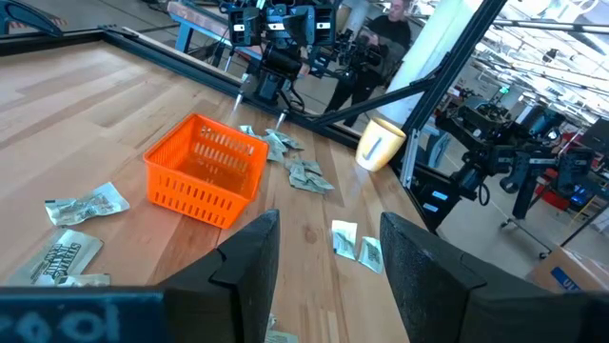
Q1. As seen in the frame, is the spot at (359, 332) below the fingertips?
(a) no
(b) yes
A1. (b)

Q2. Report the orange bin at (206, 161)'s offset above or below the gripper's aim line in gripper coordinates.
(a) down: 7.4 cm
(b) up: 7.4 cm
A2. (a)

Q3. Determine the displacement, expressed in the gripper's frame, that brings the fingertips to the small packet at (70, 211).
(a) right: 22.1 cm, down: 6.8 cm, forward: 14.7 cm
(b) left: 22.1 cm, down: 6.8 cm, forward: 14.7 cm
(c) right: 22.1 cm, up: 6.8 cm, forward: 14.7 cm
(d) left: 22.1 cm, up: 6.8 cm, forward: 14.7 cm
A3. (b)

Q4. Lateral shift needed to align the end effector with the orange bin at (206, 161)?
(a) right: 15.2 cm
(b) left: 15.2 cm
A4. (b)

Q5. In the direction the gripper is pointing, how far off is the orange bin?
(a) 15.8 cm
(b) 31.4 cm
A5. (b)

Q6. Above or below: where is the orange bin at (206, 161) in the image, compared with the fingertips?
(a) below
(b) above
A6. (b)

